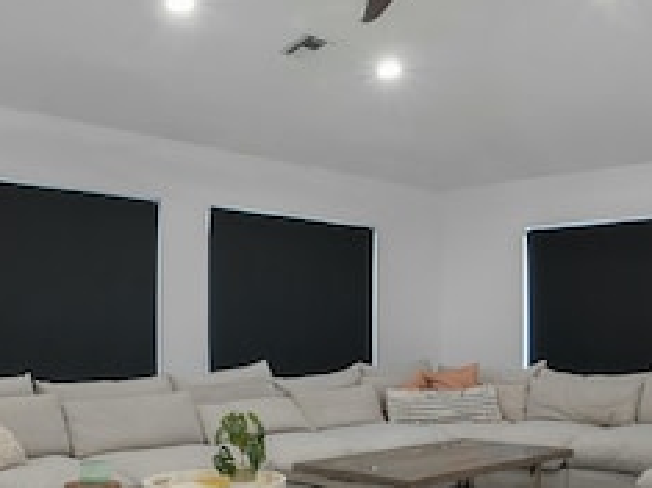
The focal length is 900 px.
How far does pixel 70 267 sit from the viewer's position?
5876mm

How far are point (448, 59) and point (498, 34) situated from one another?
0.43 meters

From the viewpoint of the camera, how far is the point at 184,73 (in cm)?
542

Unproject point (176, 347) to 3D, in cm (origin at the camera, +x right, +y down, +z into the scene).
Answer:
(-105, 75, 637)

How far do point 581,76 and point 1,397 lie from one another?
3.83 meters

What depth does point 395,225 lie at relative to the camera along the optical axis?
26.7 ft

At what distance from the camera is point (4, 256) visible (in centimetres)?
560

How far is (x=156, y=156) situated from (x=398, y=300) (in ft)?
8.87

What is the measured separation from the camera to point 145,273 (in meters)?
6.23

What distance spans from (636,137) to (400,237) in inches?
94.1

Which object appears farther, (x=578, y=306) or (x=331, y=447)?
(x=578, y=306)

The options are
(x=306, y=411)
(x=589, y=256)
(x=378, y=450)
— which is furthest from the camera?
(x=589, y=256)

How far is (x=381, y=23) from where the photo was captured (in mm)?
4899

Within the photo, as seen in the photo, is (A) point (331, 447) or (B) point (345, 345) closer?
(A) point (331, 447)

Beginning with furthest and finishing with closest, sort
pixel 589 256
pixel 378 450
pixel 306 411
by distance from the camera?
pixel 589 256 → pixel 306 411 → pixel 378 450

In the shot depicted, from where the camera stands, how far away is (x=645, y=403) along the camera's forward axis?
20.6 feet

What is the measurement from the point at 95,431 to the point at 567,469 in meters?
2.95

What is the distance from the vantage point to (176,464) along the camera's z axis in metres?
4.72

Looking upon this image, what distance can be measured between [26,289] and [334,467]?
7.71ft

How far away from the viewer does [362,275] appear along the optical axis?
780 cm

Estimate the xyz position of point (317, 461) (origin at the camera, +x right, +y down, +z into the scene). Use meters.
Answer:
(-0.04, 1.18, 4.78)

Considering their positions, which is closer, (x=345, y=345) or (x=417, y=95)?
(x=417, y=95)

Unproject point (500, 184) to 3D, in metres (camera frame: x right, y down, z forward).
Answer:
(1.57, -0.51, 8.09)
